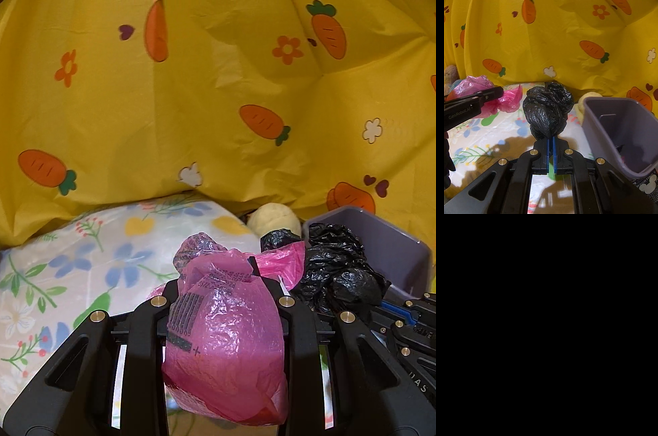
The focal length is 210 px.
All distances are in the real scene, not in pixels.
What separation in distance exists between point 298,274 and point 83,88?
0.433 meters

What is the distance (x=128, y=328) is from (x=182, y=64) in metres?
0.433

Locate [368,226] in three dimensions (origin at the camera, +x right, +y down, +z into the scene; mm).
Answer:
(332, 22, 365)

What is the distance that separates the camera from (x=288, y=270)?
12.6 cm

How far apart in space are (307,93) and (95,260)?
653 millimetres

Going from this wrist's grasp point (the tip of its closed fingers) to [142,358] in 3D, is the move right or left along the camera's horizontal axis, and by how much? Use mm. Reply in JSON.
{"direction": "left", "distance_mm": 30}

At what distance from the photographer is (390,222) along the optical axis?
15.80 inches

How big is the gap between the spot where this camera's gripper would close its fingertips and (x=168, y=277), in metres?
0.190

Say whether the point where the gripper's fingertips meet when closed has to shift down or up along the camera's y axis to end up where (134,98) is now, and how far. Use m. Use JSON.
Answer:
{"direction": "up", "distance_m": 0.231}

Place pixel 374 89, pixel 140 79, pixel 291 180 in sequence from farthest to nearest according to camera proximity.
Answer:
pixel 291 180, pixel 374 89, pixel 140 79

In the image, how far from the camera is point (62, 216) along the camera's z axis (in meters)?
0.386

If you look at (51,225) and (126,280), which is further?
(51,225)

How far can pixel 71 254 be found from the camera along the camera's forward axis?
31.8cm

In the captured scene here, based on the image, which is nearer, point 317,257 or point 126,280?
point 317,257

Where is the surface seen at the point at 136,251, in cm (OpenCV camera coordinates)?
(-14.4, 5.9, 33.7)

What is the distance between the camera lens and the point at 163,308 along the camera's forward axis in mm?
83

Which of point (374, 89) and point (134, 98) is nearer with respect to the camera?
point (134, 98)

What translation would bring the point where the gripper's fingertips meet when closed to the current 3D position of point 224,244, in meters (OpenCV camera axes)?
(0.007, 0.014, 0.222)

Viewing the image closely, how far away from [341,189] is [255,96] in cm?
33.6

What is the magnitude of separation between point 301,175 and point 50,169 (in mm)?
689

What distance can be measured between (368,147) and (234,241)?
411 mm

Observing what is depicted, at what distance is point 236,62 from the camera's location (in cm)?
38.6

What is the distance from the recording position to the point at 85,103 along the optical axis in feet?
0.909

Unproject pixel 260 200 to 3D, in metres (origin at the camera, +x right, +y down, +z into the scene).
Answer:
(0.125, -0.050, 0.581)

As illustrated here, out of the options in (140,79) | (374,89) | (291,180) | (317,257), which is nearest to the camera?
(317,257)

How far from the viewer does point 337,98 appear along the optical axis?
1.391 feet

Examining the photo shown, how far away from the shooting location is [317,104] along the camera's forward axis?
18.58 inches
